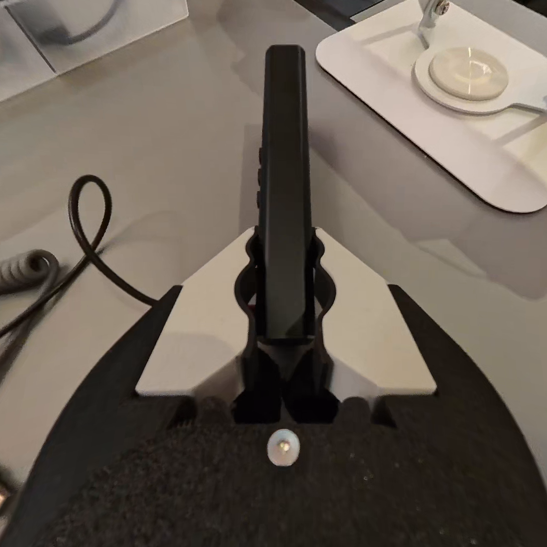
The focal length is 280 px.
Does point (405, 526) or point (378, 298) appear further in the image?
point (378, 298)

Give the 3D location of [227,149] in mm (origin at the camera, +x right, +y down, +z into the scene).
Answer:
(-33, -94, 203)

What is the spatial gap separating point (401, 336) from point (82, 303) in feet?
0.56

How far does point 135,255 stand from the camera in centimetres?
17.7

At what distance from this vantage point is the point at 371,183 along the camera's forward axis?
188 millimetres

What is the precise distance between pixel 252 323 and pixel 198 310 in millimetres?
18

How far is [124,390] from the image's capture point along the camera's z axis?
0.07m

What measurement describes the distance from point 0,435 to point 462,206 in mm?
291

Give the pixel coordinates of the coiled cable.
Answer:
[3,274]

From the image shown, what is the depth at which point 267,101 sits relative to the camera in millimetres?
142

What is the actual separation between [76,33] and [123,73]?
0.04 meters

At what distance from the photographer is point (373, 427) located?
2.11 inches

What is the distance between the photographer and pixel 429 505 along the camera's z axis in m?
0.04

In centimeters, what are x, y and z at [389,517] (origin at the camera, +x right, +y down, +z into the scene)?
(1.8, 3.7, 4.3)

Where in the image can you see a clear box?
[67, 1]

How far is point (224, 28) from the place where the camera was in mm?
253

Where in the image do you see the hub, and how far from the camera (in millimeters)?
(284,160), 130 millimeters

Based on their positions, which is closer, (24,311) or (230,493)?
(230,493)

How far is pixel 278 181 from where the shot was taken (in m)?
0.13
